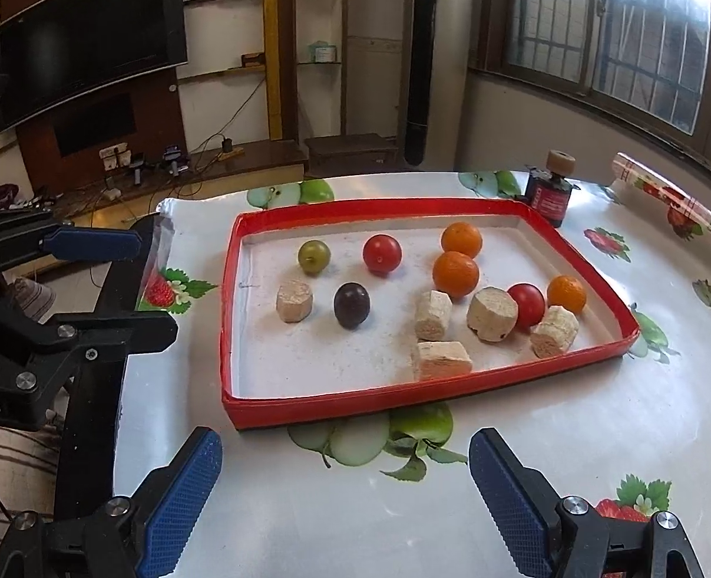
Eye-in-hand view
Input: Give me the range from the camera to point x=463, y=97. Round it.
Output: about 71in
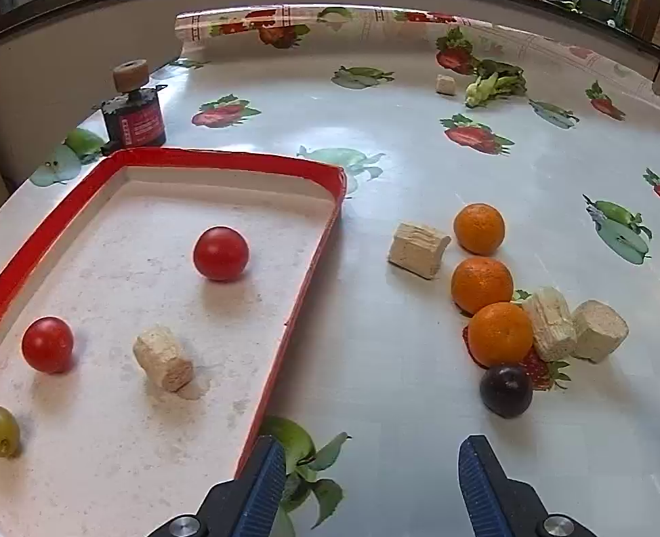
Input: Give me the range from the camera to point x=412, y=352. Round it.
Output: about 9in
